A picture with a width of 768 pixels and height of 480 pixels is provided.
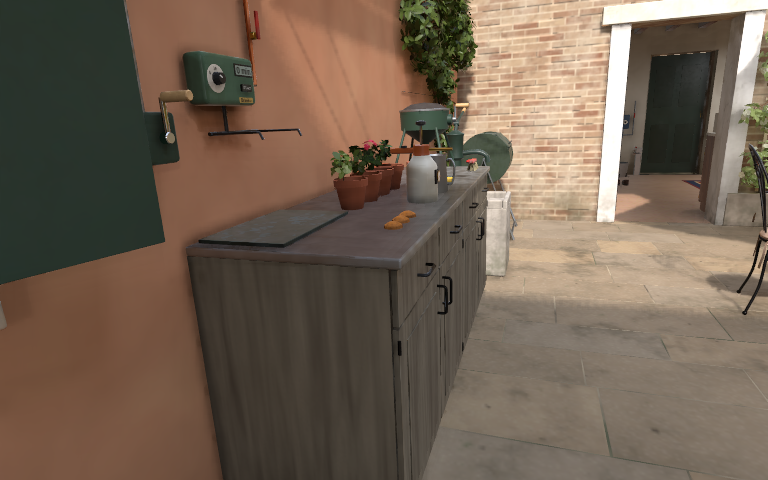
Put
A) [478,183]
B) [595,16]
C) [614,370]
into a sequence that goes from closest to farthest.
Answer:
[614,370] < [478,183] < [595,16]

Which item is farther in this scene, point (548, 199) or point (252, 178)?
point (548, 199)

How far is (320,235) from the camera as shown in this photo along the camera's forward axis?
4.363 ft

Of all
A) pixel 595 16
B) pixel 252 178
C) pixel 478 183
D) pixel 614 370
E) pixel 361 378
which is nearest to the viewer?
pixel 361 378

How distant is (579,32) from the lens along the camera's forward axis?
185.12 inches

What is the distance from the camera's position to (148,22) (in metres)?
1.129

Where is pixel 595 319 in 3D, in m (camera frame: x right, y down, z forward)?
(1.271, 0.478, 2.734)

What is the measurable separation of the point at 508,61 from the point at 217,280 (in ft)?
15.176

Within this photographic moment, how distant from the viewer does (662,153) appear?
333.67 inches

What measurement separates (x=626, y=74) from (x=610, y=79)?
0.491 feet

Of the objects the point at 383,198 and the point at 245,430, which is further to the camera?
the point at 383,198

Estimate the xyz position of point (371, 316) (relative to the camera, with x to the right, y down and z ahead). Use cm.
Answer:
(-3.1, 19.3, 114.5)

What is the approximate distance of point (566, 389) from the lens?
6.761ft

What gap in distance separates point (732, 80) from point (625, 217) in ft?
5.397

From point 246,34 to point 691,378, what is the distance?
236.3 cm

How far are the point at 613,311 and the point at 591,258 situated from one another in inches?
43.87

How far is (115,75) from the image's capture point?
2.521 feet

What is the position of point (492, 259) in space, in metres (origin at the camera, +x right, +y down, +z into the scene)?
(0.834, 0.150, 3.495)

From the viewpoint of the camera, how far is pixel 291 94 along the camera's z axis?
1.786 m

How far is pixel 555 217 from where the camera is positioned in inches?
206.64

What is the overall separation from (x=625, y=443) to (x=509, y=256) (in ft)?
7.826

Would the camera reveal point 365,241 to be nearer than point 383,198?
Yes

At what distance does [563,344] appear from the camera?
8.064 feet
